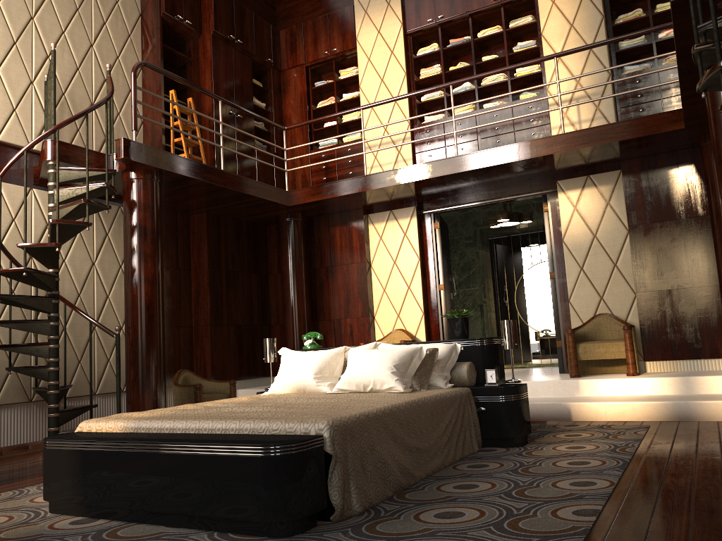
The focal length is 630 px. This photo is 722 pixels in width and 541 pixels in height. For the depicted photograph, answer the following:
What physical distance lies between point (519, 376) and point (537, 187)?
1904 mm

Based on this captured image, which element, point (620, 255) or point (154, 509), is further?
point (620, 255)

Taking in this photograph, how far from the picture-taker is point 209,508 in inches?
89.8

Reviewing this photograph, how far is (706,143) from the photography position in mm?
5105

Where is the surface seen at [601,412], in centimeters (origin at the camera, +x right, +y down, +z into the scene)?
(178, 105, 461)

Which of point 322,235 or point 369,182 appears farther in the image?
point 322,235

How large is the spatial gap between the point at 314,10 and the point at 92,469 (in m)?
6.98

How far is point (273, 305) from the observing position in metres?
7.50

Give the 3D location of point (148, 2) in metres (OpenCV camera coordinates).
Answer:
(-2.22, -2.80, 6.52)

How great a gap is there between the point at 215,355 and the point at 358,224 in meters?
2.11

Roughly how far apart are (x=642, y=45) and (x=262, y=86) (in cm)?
435

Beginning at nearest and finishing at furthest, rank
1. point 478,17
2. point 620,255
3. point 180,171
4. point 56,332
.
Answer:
point 56,332, point 180,171, point 620,255, point 478,17

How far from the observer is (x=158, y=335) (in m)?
5.04

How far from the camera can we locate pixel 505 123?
645cm

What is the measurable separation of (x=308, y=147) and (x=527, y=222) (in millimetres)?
2753

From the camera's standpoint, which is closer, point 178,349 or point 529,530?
point 529,530

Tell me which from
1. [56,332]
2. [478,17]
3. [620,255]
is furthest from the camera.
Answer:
[478,17]

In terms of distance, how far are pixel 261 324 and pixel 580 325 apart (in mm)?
3567

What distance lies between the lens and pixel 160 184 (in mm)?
5262

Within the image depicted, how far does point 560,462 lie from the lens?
3169 millimetres

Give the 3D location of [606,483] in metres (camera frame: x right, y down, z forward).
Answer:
(1.05, 0.91, 2.66)

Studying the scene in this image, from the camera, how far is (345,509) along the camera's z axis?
2353 millimetres

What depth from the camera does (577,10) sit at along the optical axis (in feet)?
20.1
